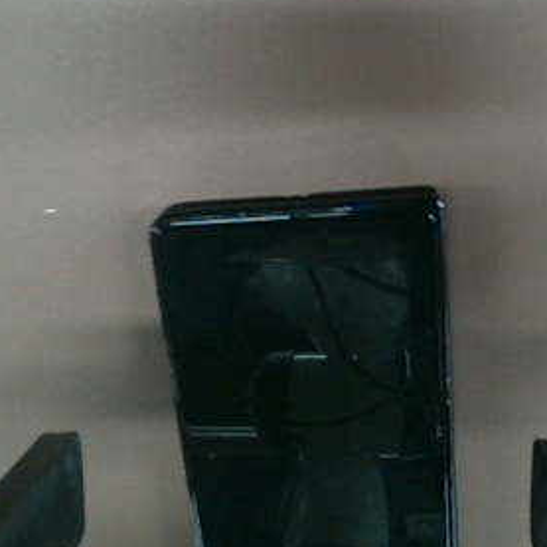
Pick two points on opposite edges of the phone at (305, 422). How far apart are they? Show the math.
Physical size ≈ 6.9 cm
Opposite edges: (180, 428), (450, 417)
Apparent size = √((450 - 180)² + (428 - 417)²) = 270 px
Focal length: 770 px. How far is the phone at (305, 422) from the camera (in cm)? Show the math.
Distance = focal length · physical size / apparent size = 770 · 6.9 / 270 = 19.7 cm
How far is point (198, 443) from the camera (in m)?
0.195
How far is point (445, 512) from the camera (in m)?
0.199
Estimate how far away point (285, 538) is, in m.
0.201
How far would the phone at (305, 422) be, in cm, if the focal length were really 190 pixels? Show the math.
Distance = focal length · physical size / apparent size = 190 · 6.9 / 270 = 4.9 cm
